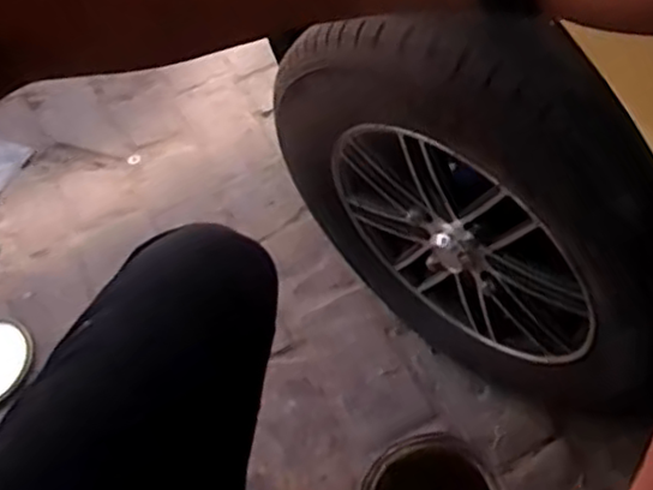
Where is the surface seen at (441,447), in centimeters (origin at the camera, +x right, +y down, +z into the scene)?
(12.9, 22.3, 83.7)

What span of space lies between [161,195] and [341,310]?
1.245ft

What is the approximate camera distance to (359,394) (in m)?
1.03

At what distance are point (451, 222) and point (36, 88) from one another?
99.1cm

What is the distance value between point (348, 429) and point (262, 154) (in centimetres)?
50.9

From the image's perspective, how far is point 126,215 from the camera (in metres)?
1.25

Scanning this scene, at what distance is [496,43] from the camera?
0.57 m

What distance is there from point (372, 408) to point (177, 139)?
618 mm

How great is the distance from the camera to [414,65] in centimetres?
63.4

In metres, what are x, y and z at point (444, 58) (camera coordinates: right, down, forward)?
(0.099, -0.155, 0.606)

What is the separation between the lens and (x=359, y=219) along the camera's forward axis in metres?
0.94

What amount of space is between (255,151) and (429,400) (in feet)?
1.76

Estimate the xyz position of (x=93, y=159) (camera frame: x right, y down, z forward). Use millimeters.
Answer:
(-403, -151, 1327)

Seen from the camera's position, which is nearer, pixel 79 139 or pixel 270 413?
pixel 270 413

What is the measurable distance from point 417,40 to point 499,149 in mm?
117

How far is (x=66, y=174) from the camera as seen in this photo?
4.329 ft

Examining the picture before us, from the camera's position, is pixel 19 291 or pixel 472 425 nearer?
pixel 472 425

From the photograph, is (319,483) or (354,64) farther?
(319,483)

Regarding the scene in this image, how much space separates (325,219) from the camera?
96.2 centimetres

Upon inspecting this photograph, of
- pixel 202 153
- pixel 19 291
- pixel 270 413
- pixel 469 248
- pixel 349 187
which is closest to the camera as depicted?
pixel 469 248

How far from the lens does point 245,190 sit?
123.6 cm

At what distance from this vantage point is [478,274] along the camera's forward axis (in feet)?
2.76

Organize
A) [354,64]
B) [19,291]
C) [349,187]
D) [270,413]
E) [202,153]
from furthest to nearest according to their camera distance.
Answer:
[202,153]
[19,291]
[270,413]
[349,187]
[354,64]
